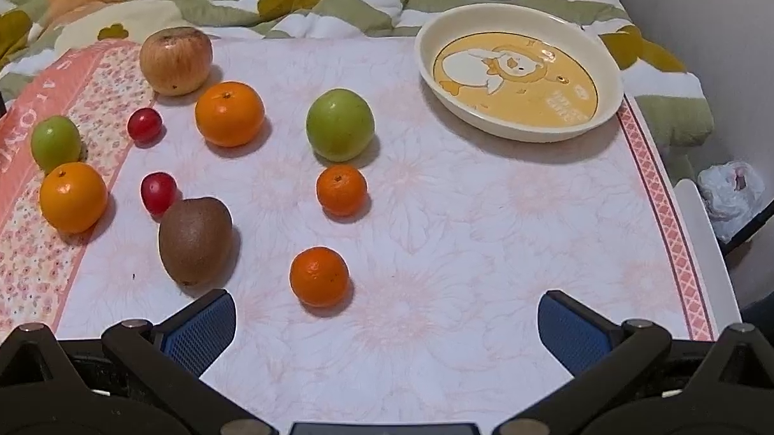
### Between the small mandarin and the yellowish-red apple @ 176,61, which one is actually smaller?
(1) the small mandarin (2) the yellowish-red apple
1

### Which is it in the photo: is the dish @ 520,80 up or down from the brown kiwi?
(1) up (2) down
1

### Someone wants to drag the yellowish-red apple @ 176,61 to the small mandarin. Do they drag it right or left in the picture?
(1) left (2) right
2

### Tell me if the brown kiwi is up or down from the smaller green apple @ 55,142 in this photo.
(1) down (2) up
1

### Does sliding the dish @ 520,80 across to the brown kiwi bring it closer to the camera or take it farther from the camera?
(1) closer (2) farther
1

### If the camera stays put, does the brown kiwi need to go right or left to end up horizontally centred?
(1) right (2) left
1

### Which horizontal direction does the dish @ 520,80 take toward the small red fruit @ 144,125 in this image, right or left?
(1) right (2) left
2

